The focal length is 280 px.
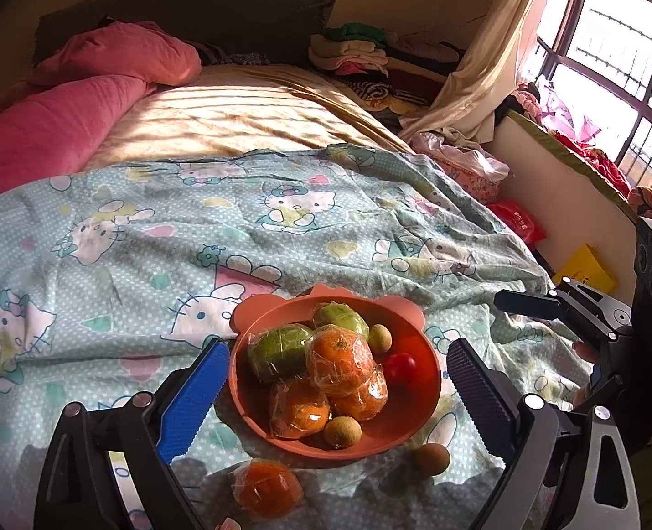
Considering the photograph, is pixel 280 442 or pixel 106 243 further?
pixel 106 243

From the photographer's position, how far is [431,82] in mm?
1338

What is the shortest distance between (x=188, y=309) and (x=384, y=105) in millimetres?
1511

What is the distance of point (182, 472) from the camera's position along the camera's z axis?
12.4 cm

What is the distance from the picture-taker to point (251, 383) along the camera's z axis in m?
0.183

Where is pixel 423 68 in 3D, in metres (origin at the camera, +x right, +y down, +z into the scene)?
(0.569, -1.181, 1.306)

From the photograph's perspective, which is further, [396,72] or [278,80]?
[396,72]

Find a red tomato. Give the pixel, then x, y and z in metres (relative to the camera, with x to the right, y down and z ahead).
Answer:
(400, 368), at (0.056, 0.078, 0.196)

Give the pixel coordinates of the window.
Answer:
(633,68)

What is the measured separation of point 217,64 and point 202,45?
0.156 meters

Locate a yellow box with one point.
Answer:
(585, 267)

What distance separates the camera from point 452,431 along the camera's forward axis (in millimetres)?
183

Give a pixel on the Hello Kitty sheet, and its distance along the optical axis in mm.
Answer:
(154, 259), 221 mm

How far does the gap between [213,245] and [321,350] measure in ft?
0.457

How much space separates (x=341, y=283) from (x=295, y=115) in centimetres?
55.6

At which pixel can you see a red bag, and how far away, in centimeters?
(519, 222), 119.6 centimeters

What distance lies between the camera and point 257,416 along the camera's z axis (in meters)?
0.163

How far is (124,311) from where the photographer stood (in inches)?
7.21

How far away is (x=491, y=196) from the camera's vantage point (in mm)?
1227

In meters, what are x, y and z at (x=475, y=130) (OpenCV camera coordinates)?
(0.925, -0.849, 1.434)

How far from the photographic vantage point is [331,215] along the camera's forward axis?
0.342 metres

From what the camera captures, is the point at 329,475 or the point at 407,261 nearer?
the point at 329,475

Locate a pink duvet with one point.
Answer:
(63, 108)
